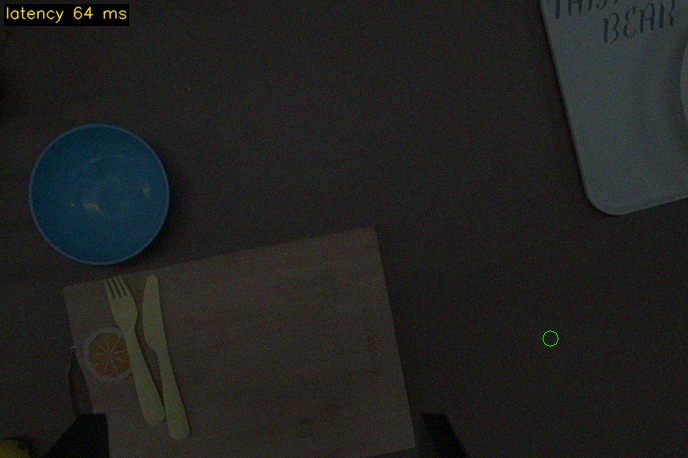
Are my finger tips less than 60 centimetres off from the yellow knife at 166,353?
Yes
